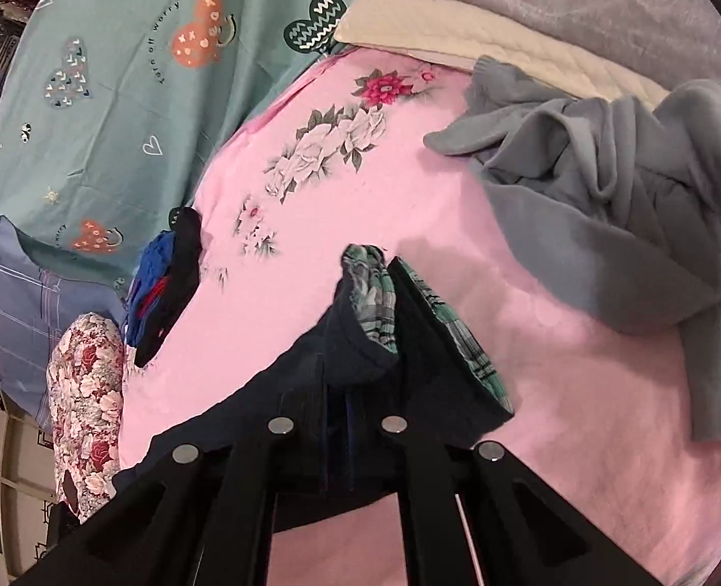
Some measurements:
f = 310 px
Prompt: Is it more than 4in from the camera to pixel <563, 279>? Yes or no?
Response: Yes

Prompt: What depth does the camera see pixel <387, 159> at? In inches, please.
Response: That's 11.6in.

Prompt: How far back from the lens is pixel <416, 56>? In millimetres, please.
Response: Depth: 297mm.

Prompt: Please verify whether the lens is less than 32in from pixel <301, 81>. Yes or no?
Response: Yes

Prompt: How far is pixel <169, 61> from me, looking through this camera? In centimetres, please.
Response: Looks like 38.9cm.

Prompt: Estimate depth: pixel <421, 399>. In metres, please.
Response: Depth: 0.151m.

